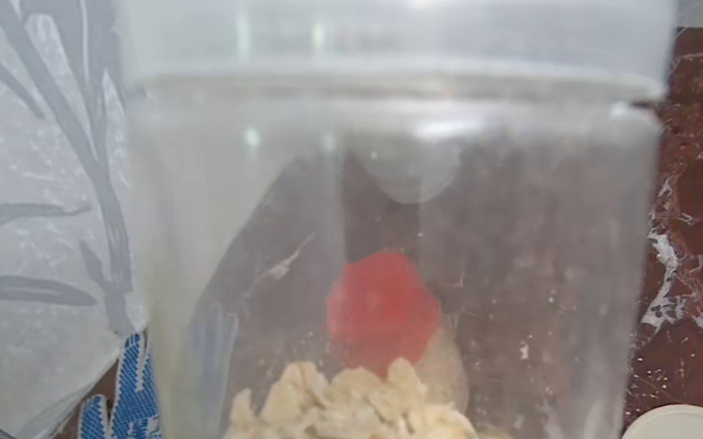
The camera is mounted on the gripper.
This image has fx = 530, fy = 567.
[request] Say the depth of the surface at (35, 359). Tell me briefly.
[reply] Approximately 56.6 cm.
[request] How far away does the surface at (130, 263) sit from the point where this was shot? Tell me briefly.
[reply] 61.7 cm.
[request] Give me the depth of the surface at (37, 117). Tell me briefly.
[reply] Close to 53.6 cm.
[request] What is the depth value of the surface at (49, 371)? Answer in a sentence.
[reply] I'd estimate 57.5 cm.
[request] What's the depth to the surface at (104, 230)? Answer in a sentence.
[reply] It's about 59.2 cm away.
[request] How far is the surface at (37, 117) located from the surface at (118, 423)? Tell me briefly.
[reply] Estimated: 27.6 cm.
